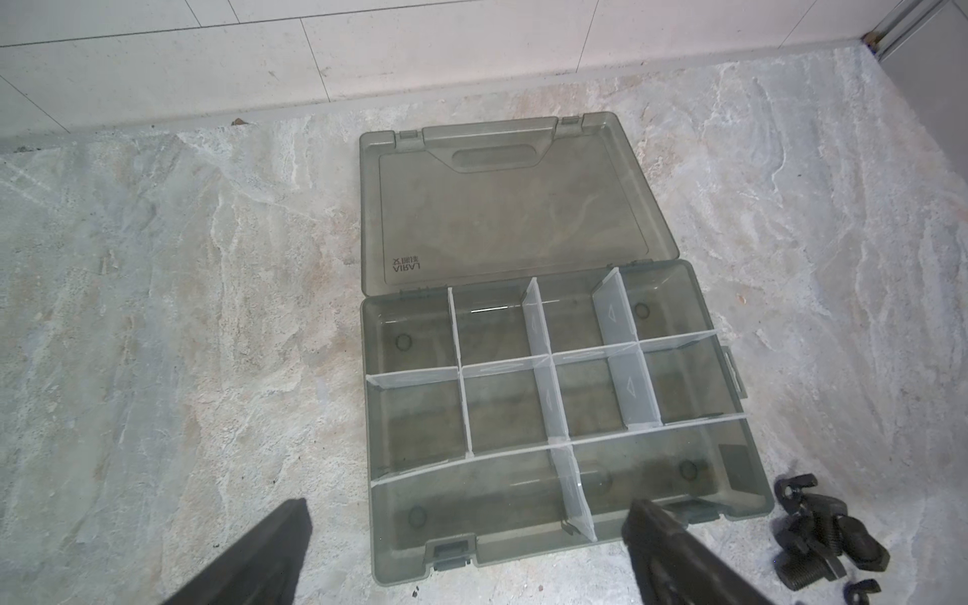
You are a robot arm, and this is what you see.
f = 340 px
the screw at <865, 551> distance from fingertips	0.383 m
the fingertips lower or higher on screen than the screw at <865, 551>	higher
